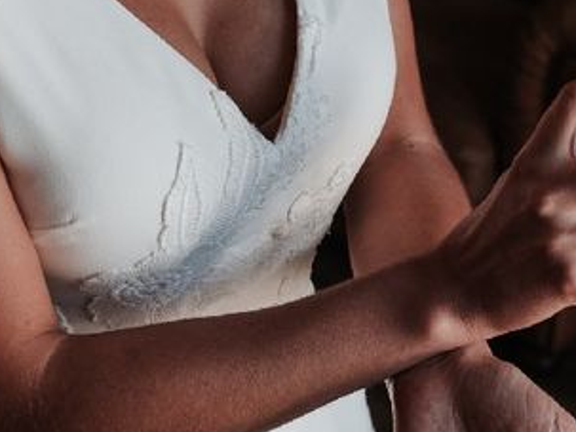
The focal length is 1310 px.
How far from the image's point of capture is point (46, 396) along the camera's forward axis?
32.9 inches

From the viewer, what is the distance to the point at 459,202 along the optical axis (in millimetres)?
1148

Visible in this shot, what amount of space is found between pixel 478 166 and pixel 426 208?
4.53 feet

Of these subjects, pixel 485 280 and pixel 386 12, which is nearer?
pixel 485 280

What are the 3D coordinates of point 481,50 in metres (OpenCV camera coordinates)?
(0.42, -0.36, 2.82)

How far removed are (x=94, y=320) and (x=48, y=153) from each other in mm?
184

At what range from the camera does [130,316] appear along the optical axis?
3.48ft

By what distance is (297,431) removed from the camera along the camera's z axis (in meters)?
1.15

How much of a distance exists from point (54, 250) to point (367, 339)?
28 cm

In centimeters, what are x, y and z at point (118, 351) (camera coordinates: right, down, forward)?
(-11, 9, 84)

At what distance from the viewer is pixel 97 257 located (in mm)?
983

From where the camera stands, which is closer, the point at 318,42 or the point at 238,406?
the point at 238,406

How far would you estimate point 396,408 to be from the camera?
1.01 metres

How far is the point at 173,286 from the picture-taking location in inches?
41.5

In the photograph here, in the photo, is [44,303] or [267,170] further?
[267,170]

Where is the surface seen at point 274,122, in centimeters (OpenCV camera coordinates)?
(-1, -8, 107)

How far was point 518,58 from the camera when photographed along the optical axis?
2.39m

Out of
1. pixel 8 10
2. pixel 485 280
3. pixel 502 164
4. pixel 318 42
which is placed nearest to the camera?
pixel 485 280

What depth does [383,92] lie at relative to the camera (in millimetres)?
1112

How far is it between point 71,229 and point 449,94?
69.7 inches

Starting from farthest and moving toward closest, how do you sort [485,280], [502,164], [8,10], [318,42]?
[502,164] > [318,42] > [8,10] > [485,280]

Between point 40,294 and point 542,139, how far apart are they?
0.35 m

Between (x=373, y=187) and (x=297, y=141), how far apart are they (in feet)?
0.43
